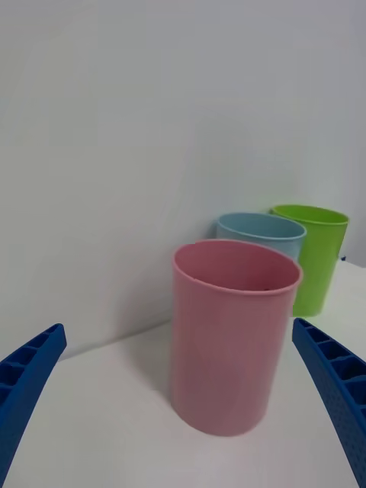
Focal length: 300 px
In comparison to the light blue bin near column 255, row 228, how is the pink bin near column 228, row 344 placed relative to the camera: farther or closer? closer
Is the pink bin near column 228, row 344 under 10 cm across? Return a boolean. false
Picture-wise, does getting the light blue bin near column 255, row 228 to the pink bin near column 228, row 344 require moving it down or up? down
